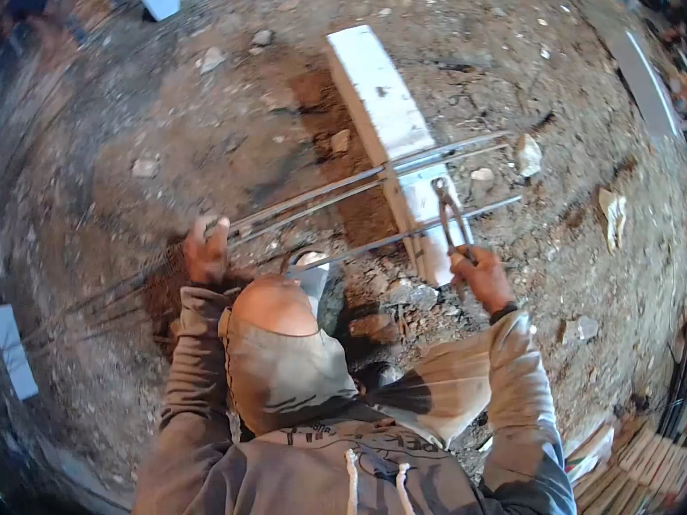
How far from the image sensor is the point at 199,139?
700 mm

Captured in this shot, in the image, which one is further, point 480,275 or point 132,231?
point 132,231

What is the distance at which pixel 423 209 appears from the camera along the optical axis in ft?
1.592

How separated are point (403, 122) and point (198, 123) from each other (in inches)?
24.95

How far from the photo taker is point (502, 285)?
14.59 inches

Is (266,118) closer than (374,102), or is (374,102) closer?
(374,102)

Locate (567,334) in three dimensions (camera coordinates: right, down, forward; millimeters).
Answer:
(786, 282, 703)

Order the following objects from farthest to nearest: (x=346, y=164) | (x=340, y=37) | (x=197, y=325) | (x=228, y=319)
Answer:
(x=346, y=164)
(x=340, y=37)
(x=197, y=325)
(x=228, y=319)

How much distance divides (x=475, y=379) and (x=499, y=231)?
44.6 centimetres

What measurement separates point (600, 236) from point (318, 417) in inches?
42.35

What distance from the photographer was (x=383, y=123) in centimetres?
48.1

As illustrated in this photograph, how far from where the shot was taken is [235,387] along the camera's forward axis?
0.293 meters

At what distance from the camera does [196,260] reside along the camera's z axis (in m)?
0.357

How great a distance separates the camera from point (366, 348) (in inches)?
27.93

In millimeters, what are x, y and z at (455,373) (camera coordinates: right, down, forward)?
(222, 233, 482)

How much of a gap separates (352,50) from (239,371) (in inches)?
24.46

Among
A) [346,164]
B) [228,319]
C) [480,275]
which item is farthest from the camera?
[346,164]

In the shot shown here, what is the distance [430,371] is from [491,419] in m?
0.197

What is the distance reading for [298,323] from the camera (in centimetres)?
27.2

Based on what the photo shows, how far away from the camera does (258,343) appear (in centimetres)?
25.3

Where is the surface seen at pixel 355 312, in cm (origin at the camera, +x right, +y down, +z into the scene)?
(3.0, 14.4, 71.0)

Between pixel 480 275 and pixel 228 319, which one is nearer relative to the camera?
pixel 228 319

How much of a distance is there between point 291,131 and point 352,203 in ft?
0.877
